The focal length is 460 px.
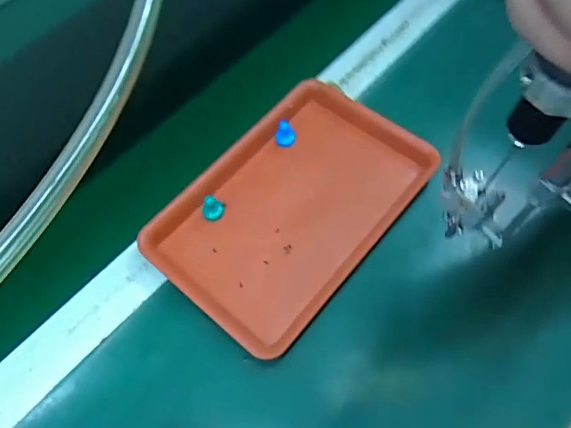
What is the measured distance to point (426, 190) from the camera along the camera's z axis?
395 millimetres

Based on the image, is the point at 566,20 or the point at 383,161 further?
the point at 383,161

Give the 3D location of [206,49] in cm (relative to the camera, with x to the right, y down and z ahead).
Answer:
(-28.0, -58.1, 161.7)

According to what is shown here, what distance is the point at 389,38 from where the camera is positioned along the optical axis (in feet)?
1.672

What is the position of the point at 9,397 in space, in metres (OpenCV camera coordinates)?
(-0.210, 0.140, 0.349)

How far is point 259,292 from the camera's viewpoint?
37.9 centimetres

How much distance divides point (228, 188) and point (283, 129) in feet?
0.254

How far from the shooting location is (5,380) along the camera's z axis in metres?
0.356

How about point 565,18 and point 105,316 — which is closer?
point 565,18

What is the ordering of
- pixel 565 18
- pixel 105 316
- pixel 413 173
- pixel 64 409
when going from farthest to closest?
pixel 413 173 → pixel 105 316 → pixel 64 409 → pixel 565 18

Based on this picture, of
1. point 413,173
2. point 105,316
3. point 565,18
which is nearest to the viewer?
point 565,18

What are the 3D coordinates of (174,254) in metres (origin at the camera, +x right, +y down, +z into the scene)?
(-0.094, 0.034, 0.390)

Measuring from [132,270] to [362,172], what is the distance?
22.1cm

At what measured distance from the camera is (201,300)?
361 millimetres

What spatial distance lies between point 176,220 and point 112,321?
0.321 feet

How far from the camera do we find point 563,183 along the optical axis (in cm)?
22.7

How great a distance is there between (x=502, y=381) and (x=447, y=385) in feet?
0.138

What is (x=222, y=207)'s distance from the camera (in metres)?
0.408

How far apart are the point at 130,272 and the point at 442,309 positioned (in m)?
0.262

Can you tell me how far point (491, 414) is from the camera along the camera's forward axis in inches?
13.26

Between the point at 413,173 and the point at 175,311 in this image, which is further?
the point at 413,173

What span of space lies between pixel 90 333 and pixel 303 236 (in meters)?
0.191

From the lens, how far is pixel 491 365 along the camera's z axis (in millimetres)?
354
